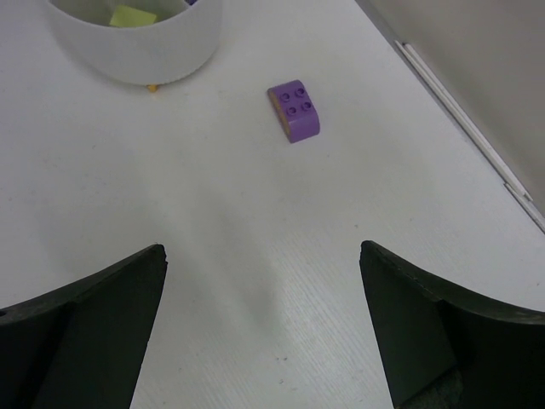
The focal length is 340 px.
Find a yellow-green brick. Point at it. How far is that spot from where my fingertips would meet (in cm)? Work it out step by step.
Where the fingertips would meet: pixel (262, 250), depth ≈ 14.9 cm
Yellow-green brick: pixel (132, 15), depth ≈ 26.0 cm
Ahead = object depth - fingertip depth = 26.0 - 14.9 = 11.1 cm
Right of the fingertips ≈ -10.5 cm
Down from the fingertips ≈ -16.8 cm
Distance = √(ahead² + right² + down²) = √(11.1² + (-10.5)² + (-16.8)²) = 22.7 cm
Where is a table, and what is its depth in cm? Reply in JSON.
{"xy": [262, 256], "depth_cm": 31.2}
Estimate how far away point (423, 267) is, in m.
0.327
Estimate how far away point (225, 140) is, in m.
0.334
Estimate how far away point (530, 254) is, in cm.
34.4
